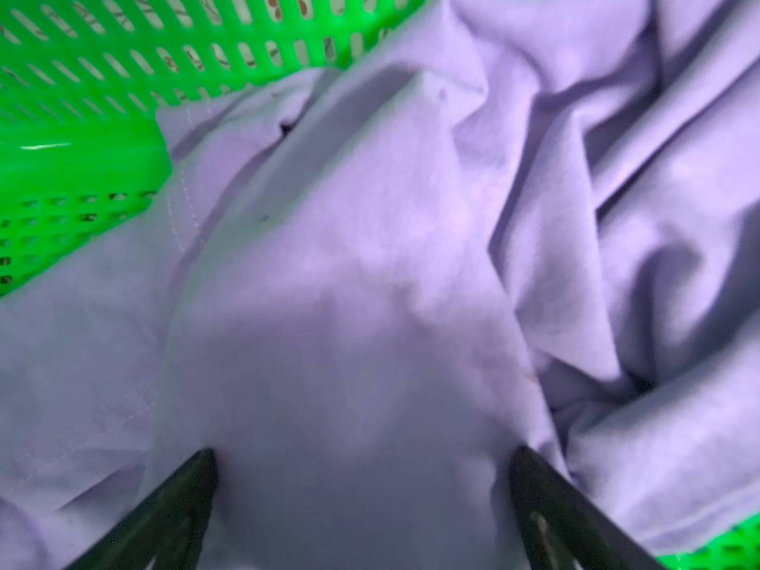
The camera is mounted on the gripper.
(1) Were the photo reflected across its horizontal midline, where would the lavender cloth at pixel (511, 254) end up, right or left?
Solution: right
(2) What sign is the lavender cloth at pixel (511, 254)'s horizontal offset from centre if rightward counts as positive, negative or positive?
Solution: positive
